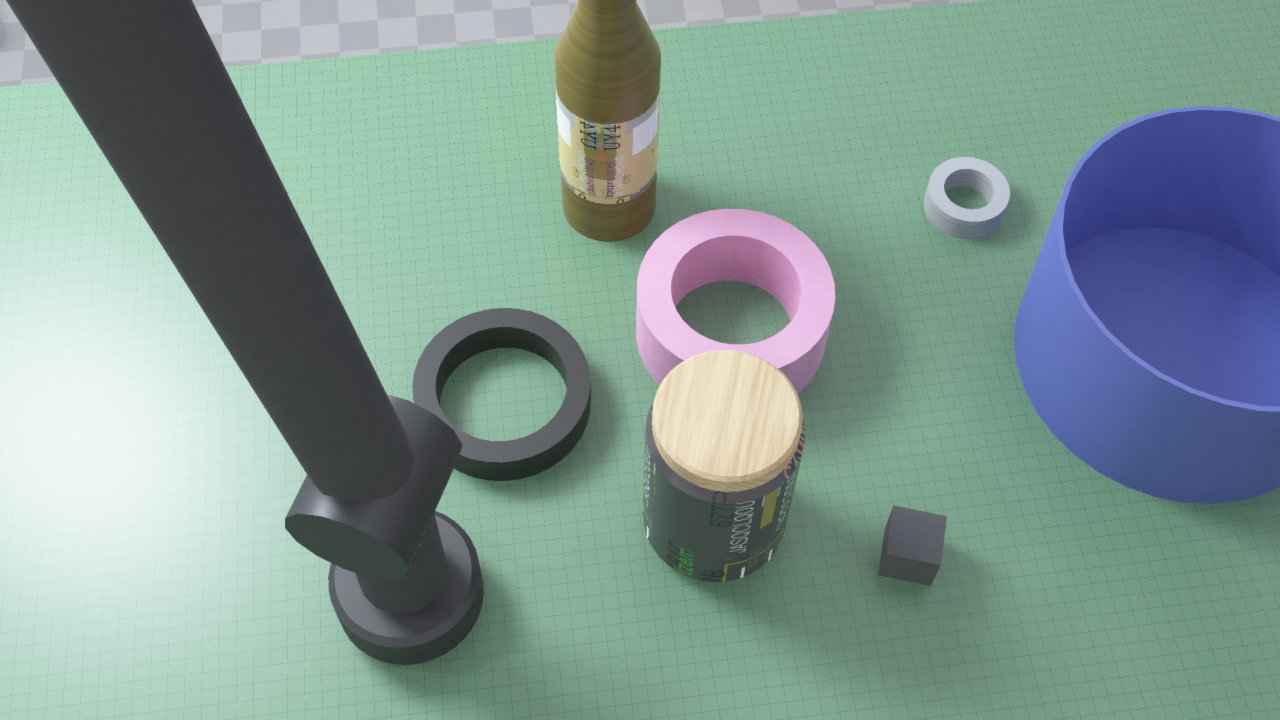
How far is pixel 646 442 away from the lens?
0.746 m

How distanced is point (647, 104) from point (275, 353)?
1.132 feet

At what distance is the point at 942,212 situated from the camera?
3.055ft

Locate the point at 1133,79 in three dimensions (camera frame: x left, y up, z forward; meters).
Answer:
(-0.336, 0.191, 1.012)

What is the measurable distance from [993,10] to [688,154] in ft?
0.828

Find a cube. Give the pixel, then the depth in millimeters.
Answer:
[912,545], 802 millimeters

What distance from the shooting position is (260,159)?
500mm

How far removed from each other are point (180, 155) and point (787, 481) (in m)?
0.369

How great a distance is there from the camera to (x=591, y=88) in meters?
0.817

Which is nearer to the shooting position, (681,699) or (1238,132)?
(681,699)

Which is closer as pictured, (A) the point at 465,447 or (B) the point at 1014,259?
(A) the point at 465,447

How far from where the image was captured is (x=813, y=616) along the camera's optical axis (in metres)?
0.812

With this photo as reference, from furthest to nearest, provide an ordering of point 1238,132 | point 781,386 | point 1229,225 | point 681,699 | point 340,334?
point 1229,225, point 1238,132, point 681,699, point 781,386, point 340,334

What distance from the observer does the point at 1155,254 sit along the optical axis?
93.3cm

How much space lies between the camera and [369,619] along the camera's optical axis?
77.2cm

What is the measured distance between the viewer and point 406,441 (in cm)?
66.8

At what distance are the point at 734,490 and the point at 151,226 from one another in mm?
322

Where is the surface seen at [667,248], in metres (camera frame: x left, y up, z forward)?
(-0.016, 0.066, 0.877)
